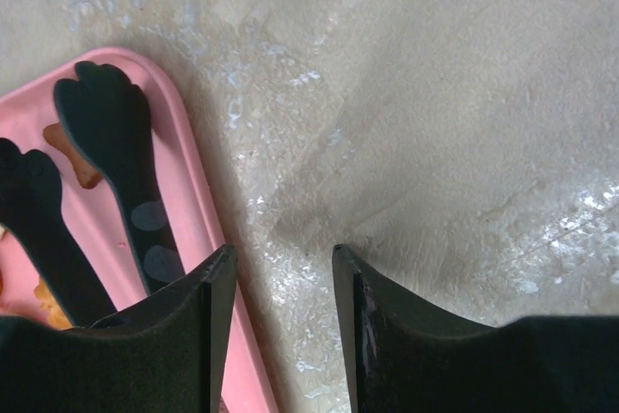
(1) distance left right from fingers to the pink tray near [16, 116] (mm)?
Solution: left: 144
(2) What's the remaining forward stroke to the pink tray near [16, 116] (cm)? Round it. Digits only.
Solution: 8
